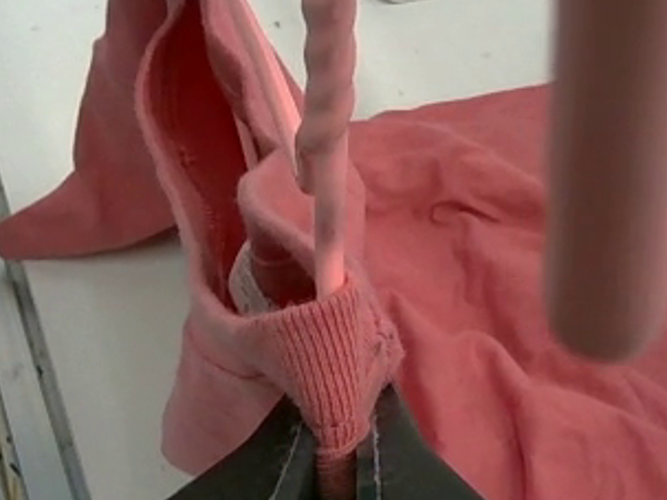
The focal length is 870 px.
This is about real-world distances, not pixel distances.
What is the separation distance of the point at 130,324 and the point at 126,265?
0.130 ft

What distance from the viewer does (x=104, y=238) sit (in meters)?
0.485

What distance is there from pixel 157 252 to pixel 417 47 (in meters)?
0.257

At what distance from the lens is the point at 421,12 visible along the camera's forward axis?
0.658 metres

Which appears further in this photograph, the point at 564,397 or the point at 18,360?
the point at 18,360

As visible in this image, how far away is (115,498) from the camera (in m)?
0.412

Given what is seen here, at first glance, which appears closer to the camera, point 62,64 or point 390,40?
point 62,64

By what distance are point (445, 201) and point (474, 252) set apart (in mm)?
40

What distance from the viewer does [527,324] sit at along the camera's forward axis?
1.524ft

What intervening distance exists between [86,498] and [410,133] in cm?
27.9

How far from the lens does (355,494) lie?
0.104 m

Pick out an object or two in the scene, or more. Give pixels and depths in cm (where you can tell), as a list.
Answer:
- collar rib (342, 342): 10.9 cm
- hook (630, 38)

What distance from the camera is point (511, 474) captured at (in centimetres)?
40.8

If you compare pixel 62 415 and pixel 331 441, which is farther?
pixel 62 415

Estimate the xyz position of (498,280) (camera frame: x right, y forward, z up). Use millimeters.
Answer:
(94, 488, -18)

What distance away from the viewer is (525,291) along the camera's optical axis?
481 mm

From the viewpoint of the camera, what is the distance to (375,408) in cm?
11.9

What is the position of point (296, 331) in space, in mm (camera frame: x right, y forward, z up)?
(-5, 109, -10)
